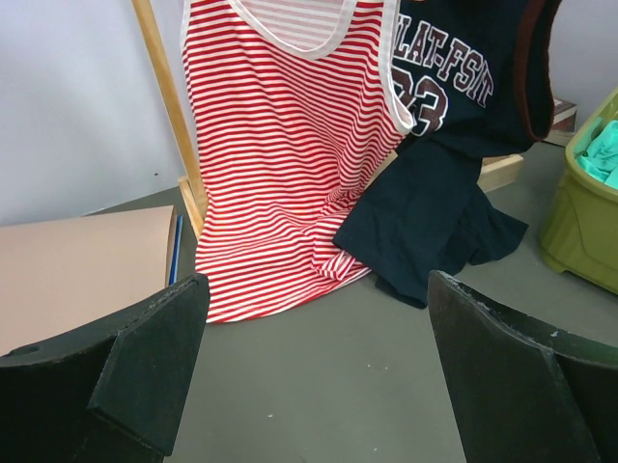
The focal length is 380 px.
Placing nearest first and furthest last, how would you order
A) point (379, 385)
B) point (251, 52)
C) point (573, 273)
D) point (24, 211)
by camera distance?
point (379, 385) < point (251, 52) < point (573, 273) < point (24, 211)

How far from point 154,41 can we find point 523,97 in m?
0.461

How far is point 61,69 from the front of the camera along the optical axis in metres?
0.526

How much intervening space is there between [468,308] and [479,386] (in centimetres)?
2.1

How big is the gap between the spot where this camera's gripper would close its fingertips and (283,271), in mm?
386

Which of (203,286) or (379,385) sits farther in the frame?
(379,385)

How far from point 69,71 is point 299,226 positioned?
15.61 inches

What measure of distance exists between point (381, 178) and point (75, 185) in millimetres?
515

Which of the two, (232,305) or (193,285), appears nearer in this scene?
(193,285)

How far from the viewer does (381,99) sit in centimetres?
39.6

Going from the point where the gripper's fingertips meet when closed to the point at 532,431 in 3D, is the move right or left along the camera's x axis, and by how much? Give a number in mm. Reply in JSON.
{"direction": "right", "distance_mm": 43}

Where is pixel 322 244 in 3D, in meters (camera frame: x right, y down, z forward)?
(0.012, 0.018, 0.543)

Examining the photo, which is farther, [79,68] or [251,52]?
[79,68]

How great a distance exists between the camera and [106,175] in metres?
0.653

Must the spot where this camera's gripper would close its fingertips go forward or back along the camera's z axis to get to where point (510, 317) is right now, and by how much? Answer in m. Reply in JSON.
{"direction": "back", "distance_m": 0.055}

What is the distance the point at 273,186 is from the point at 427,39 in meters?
0.297

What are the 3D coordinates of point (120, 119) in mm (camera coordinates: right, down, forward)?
(-313, -183, 605)

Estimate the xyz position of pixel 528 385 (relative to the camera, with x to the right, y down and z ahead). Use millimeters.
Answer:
(44, 31, 76)

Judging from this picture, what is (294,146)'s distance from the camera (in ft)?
1.813

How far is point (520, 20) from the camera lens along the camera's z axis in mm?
479

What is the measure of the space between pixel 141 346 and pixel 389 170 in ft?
1.725

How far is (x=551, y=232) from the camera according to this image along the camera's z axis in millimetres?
532

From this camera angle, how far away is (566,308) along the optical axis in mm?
506

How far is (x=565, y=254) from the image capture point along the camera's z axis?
0.518 meters

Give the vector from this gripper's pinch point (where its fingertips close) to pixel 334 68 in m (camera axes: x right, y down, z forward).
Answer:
(0.022, -0.204, 0.274)

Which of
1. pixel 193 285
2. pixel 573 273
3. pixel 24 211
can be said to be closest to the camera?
pixel 193 285

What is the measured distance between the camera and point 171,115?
44.6 centimetres
